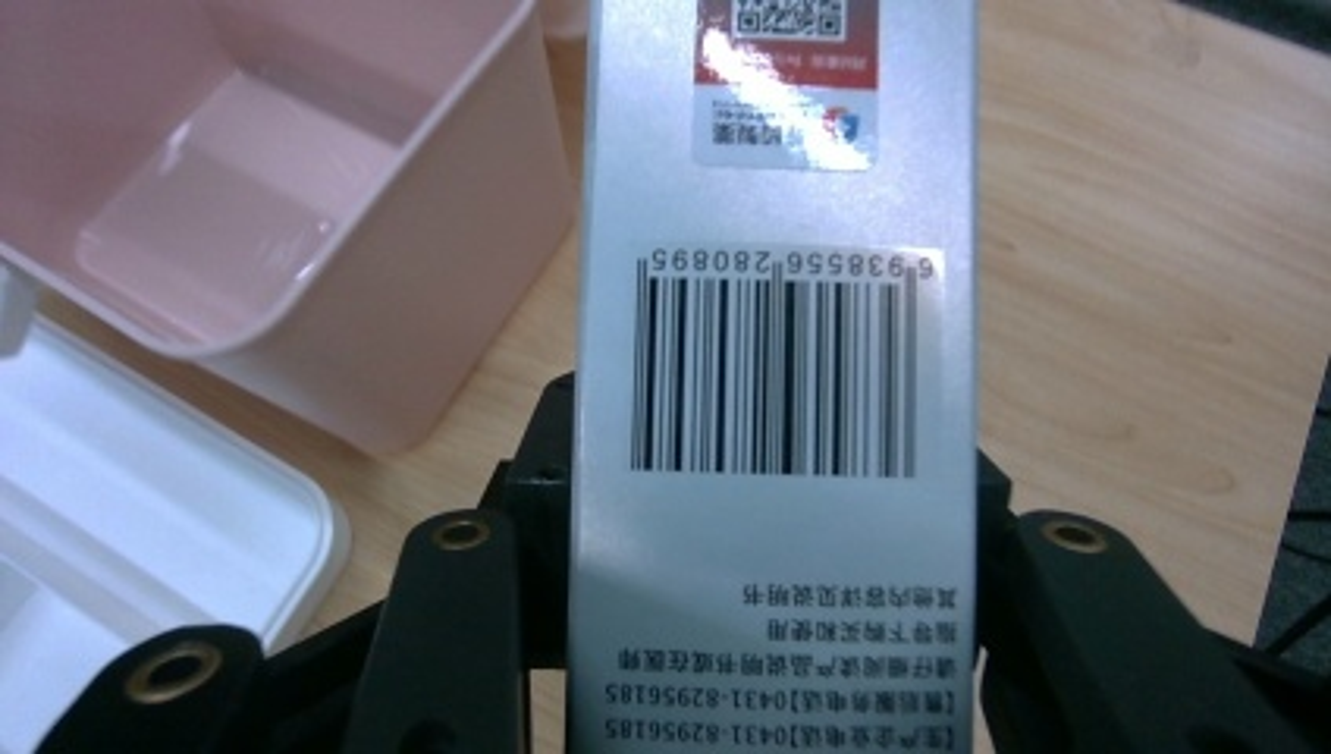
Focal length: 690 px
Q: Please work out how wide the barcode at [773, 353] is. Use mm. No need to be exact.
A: 28
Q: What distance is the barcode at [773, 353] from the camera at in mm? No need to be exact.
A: 69
